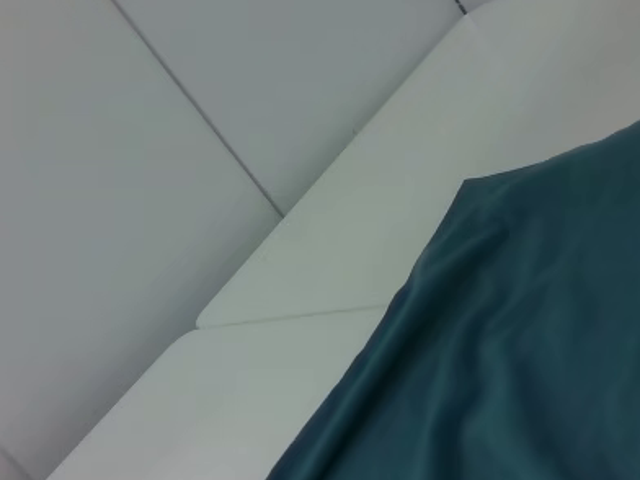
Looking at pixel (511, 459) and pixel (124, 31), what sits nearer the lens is pixel (511, 459).
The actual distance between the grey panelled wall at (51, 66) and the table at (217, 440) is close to 447 millimetres.
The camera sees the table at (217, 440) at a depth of 749 millimetres.
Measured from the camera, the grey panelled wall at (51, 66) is 983 millimetres away.
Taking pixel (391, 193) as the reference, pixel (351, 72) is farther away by 271 millimetres.
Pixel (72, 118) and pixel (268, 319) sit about 304 millimetres from each other.
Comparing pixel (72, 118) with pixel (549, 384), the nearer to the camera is pixel (549, 384).
